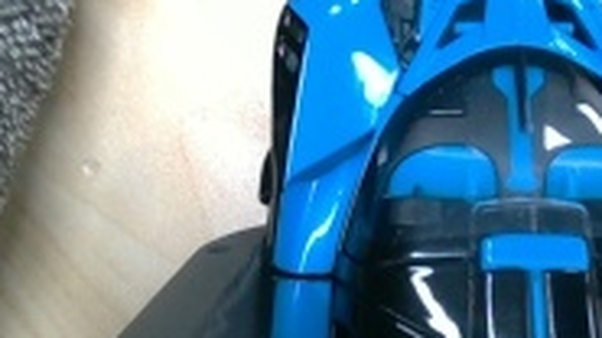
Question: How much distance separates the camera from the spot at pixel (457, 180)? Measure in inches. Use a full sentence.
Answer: The depth of the spot at pixel (457, 180) is 3.1 inches.

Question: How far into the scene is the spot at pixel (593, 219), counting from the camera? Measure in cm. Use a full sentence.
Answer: The spot at pixel (593, 219) is at a depth of 7.3 centimeters.

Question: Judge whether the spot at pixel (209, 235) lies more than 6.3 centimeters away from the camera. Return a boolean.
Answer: true

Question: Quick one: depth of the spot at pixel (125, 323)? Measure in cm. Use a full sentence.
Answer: From the viewpoint of this photo, the spot at pixel (125, 323) is 11.7 centimeters away.

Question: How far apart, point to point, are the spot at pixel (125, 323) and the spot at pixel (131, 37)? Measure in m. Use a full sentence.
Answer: The actual distance between the spot at pixel (125, 323) and the spot at pixel (131, 37) is close to 0.053 meters.

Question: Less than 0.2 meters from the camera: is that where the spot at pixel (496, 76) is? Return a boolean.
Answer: true

